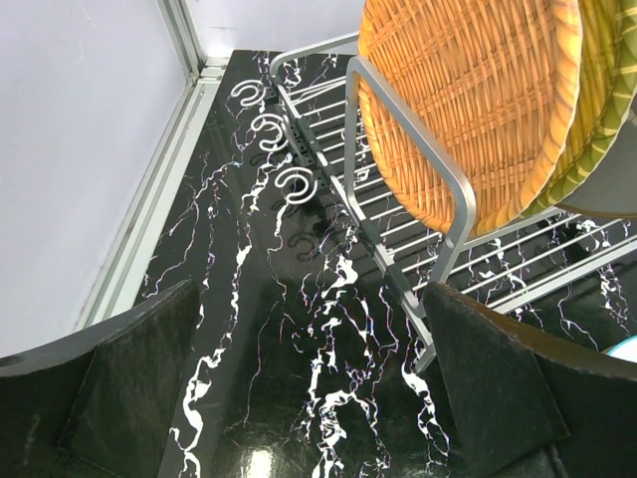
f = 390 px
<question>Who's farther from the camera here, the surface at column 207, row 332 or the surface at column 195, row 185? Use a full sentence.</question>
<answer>Depth comparison of the surface at column 207, row 332 and the surface at column 195, row 185: the farther is the surface at column 195, row 185.</answer>
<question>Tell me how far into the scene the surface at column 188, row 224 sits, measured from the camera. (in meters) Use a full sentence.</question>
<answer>The surface at column 188, row 224 has a depth from the camera of 0.493 meters.</answer>
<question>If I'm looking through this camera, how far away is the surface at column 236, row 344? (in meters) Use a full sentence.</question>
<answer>Relative to the camera, the surface at column 236, row 344 sits at a depth of 0.413 meters.</answer>
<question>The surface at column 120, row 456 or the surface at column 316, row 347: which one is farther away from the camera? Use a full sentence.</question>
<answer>Between the surface at column 120, row 456 and the surface at column 316, row 347, the one lying at greater depth is the surface at column 316, row 347.</answer>
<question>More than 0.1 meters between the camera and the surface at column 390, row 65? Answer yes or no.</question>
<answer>Yes</answer>
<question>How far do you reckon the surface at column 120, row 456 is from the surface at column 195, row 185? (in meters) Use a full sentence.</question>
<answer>The real-world distance between the surface at column 120, row 456 and the surface at column 195, row 185 is approximately 0.471 meters.</answer>
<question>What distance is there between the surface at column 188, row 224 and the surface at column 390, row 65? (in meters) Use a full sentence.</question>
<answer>Taking depth into account, the surface at column 188, row 224 and the surface at column 390, row 65 are 0.332 meters apart.</answer>
